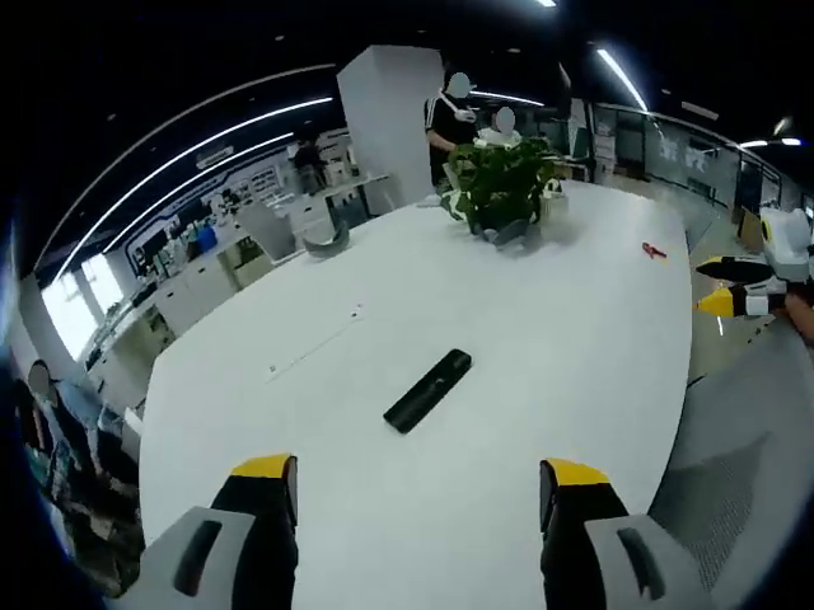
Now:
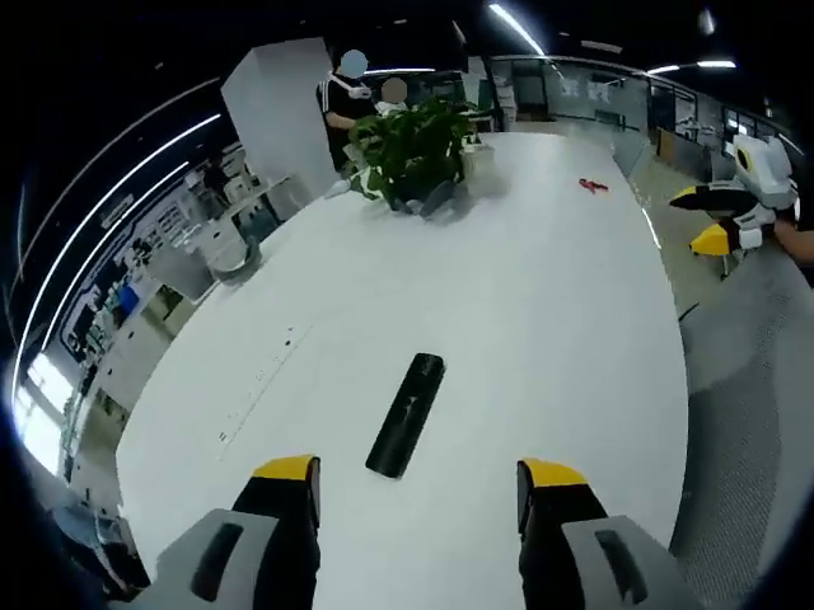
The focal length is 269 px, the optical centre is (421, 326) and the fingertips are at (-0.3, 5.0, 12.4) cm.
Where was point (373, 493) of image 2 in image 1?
[382, 442]
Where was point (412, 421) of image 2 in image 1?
[432, 396]
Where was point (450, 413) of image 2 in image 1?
[467, 400]
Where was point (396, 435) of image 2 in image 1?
[416, 402]
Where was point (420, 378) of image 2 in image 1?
[450, 367]
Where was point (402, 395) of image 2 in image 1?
[431, 375]
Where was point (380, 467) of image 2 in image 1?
[395, 421]
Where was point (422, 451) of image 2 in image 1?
[433, 420]
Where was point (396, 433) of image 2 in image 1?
[416, 401]
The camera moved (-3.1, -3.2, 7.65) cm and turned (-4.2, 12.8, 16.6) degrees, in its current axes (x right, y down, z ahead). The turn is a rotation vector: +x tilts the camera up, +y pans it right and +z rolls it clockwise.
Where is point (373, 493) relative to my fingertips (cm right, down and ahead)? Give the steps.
Same point in image 1: (382, 442)
Lens distortion: too large to triangulate
Depth by eye ≈ 24.0 cm
Right of the camera ≈ -5.0 cm
Down from the camera ≈ 17.6 cm
Offset = (right, down, depth) - fingertips = (-5.0, 17.6, 24.0) - (-0.3, 5.0, 12.4) = (-4.7, 12.6, 11.6) cm
Would the fingertips close on that exact spot? no
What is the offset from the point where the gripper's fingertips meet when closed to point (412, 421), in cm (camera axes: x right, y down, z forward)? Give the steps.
Same point in image 1: (432, 396)
Lens distortion: too large to triangulate
Depth by eye ≈ 27.9 cm
Right of the camera ≈ -0.9 cm
Down from the camera ≈ 10.3 cm
Offset = (right, down, depth) - fingertips = (-0.9, 10.3, 27.9) - (-0.3, 5.0, 12.4) = (-0.6, 5.3, 15.5) cm
Would the fingertips close on that exact spot? no
